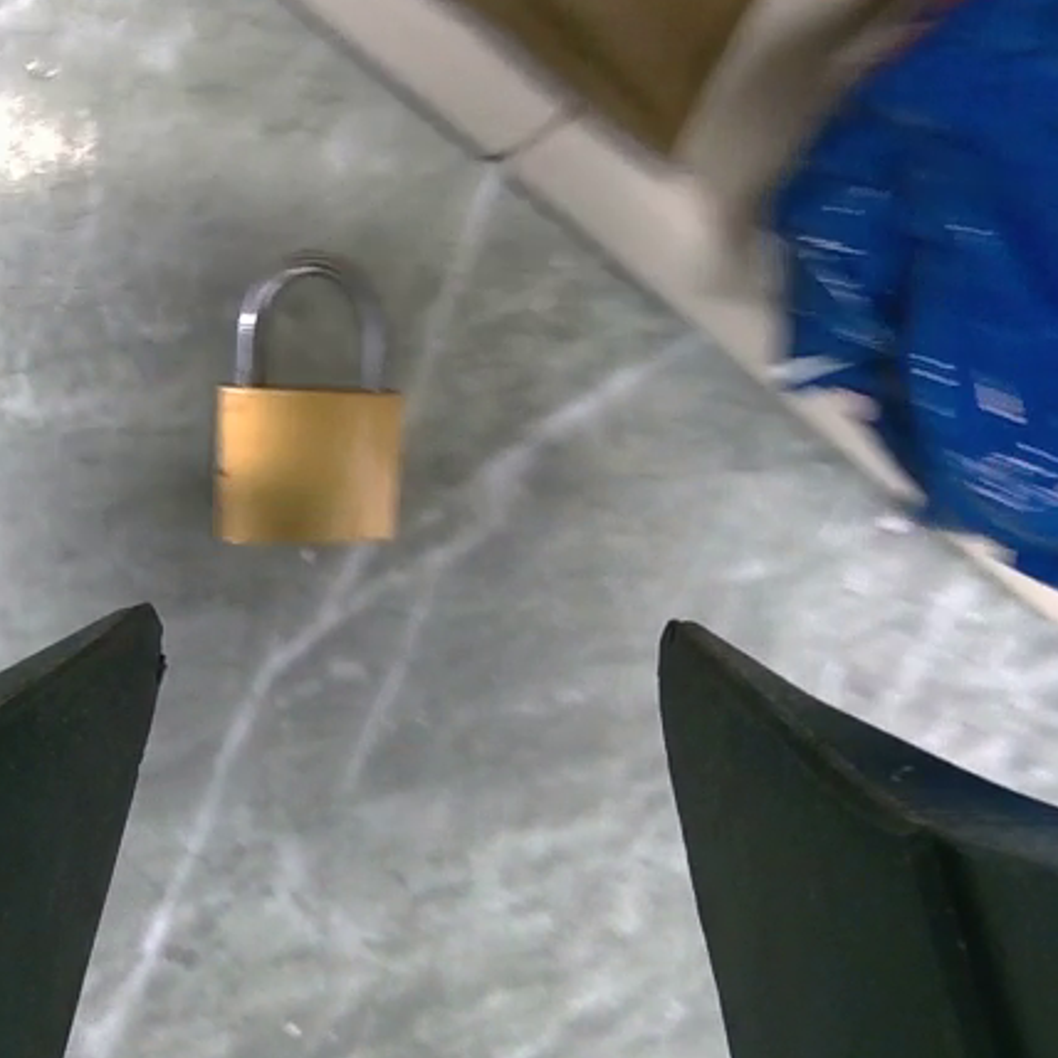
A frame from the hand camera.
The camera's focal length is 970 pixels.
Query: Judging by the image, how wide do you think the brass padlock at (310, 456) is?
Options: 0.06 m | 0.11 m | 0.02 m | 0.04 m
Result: 0.04 m
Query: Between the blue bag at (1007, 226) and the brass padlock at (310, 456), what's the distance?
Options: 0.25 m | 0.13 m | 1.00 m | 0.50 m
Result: 0.13 m
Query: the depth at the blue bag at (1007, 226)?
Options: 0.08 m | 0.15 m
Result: 0.15 m
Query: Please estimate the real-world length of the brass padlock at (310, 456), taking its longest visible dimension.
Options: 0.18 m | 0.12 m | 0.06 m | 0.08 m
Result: 0.06 m
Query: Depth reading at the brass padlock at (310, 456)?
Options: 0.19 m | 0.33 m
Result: 0.19 m
